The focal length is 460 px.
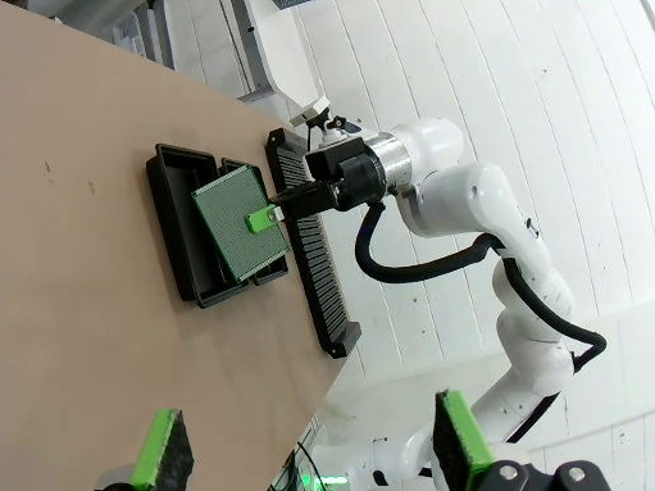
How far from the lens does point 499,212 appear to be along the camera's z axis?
1.805ft

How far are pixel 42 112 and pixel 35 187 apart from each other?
0.254 feet

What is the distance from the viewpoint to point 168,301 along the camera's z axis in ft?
1.547

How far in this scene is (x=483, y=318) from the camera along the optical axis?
6.405 feet

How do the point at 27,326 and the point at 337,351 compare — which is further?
the point at 337,351

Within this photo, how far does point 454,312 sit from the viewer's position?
1.987 metres

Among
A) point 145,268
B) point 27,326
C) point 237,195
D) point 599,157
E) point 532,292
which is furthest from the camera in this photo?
point 599,157

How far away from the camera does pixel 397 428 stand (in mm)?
2054

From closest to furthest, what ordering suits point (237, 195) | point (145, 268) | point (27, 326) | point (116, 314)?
point (27, 326), point (116, 314), point (145, 268), point (237, 195)

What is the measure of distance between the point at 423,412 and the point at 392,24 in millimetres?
1827

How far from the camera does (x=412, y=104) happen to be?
6.724 ft

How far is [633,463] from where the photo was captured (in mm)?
1727

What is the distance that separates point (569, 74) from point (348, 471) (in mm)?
1896

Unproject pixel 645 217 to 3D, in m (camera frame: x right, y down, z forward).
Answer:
(1.442, -0.144, 1.762)

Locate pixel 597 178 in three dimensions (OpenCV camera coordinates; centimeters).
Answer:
(121.5, -31.1, 183.3)

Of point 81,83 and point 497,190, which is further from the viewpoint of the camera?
point 497,190

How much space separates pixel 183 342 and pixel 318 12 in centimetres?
205.8

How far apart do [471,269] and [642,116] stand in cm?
111.0

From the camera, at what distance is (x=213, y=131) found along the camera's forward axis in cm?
69.7

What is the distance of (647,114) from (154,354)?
2.215m

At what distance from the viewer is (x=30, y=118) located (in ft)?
1.093

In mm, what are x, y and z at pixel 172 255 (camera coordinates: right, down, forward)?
(-172, 10, 497)

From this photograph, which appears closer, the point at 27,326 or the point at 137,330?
the point at 27,326
